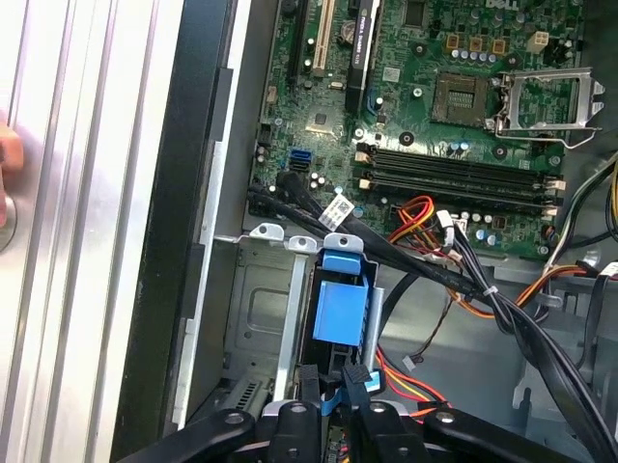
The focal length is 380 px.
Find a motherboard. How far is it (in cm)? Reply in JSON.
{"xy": [389, 110], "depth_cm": 31.2}
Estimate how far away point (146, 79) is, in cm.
34.3
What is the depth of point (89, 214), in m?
0.343
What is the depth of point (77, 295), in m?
0.341
